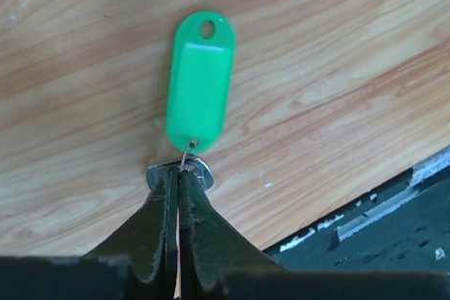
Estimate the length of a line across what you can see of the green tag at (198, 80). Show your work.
Physical size ≈ 2.0 cm
Edges: (171, 77), (229, 85)
Apparent size = √((229 - 171)² + (85 - 77)²) = 59 px
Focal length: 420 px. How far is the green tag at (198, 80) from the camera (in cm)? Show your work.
Depth = focal length × physical size / apparent size = 420 × 2.0 / 59 = 14.2 cm
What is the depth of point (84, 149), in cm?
14.4
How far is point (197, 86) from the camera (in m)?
0.140
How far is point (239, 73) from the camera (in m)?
0.155
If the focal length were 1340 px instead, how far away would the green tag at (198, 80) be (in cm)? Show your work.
Depth = focal length × physical size / apparent size = 1340 × 2.0 / 59 = 45.4 cm
